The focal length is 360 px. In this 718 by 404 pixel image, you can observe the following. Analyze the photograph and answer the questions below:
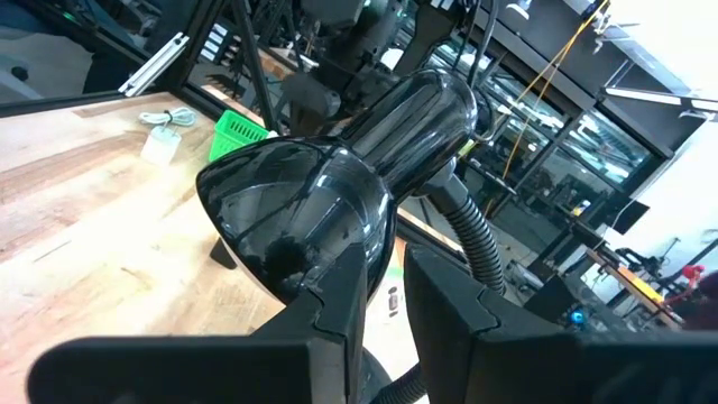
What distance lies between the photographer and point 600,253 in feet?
11.32

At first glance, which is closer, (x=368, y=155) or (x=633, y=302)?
(x=368, y=155)

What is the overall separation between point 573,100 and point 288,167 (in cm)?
476.4

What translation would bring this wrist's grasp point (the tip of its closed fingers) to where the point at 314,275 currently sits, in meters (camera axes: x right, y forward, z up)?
(-0.030, 0.061, -0.017)

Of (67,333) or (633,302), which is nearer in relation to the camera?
(67,333)

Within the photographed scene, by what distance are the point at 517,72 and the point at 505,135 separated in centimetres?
72.6

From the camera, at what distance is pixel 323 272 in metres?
0.17

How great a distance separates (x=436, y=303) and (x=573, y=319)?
143.16 inches

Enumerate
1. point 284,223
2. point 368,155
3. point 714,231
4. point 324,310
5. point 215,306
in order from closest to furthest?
point 324,310
point 284,223
point 368,155
point 215,306
point 714,231

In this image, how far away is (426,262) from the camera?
0.294 feet

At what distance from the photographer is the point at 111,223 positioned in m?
0.34

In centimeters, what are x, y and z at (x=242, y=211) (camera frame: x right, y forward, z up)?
(-5.4, 17.4, -0.6)

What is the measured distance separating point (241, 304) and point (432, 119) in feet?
0.87

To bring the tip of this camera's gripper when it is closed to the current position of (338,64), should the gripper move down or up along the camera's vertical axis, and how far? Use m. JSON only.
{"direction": "up", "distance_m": 0.148}

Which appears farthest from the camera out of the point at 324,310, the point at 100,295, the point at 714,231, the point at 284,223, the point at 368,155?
the point at 714,231

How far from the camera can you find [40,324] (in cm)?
23.7

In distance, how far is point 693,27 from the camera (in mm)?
2977

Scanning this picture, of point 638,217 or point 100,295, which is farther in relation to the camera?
point 638,217

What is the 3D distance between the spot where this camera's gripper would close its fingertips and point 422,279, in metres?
0.03

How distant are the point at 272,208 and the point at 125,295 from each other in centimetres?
19.8

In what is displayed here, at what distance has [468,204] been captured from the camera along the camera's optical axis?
9.15 inches

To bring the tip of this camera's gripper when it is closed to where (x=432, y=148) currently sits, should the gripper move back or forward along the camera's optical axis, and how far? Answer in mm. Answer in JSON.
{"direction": "forward", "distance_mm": 87}

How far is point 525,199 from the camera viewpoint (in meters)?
4.49

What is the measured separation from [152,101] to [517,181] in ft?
14.85

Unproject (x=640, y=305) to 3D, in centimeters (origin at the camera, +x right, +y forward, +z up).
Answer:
(250.2, 319.8, -94.1)

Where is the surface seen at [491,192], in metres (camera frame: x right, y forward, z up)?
(1.691, 4.578, 0.087)

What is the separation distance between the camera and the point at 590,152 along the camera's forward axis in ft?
13.84
